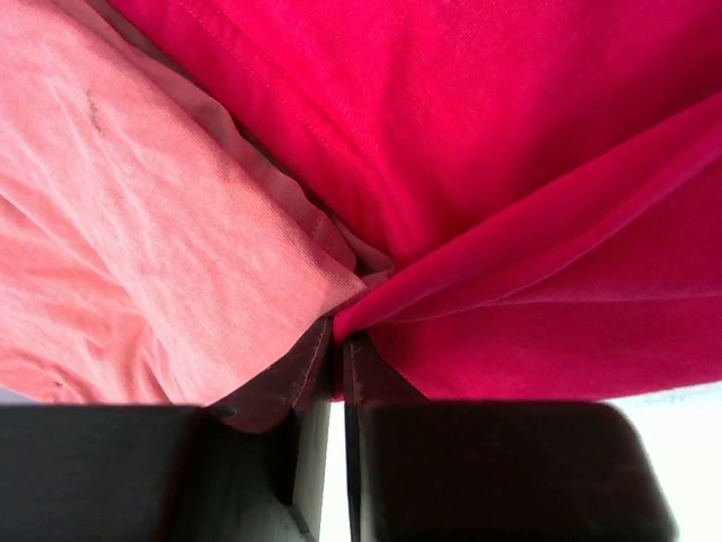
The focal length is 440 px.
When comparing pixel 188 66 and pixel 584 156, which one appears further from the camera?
pixel 188 66

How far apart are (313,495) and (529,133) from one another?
10.2cm

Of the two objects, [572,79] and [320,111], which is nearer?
[572,79]

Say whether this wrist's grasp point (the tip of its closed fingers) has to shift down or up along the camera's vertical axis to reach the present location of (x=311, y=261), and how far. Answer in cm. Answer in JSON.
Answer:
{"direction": "up", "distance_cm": 2.2}

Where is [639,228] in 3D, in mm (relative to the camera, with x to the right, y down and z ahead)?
(69, -12, 106)

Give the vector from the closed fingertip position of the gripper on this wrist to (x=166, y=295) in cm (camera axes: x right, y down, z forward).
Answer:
(-6.5, -1.1, 1.2)

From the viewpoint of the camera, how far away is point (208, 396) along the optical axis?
0.190 m

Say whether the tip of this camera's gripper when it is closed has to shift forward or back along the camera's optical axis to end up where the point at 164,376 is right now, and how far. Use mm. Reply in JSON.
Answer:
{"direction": "forward", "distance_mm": 85}

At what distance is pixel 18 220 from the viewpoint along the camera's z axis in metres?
0.213

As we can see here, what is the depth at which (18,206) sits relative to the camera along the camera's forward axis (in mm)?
190

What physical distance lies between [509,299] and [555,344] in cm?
2.2

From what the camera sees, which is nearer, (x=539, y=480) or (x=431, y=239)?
(x=539, y=480)

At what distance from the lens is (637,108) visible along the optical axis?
101 mm

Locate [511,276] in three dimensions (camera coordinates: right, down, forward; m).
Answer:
(0.041, -0.001, 0.118)

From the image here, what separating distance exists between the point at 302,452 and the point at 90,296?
211 mm

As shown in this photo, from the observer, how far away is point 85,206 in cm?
16.5

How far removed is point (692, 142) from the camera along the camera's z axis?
0.309ft

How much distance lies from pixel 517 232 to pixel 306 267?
60 millimetres

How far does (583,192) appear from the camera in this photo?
0.347 ft

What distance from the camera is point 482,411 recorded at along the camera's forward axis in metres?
0.034

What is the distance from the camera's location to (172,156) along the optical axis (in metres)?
0.130

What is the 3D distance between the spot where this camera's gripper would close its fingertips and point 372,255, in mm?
27

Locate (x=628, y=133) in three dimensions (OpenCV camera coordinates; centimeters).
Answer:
(6.5, -3.5, 10.4)

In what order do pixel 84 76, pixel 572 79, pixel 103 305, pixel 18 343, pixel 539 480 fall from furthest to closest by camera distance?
pixel 18 343 → pixel 103 305 → pixel 84 76 → pixel 572 79 → pixel 539 480

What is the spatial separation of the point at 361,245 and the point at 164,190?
0.066 m

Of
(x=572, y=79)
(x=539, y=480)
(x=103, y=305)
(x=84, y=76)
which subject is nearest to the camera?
(x=539, y=480)
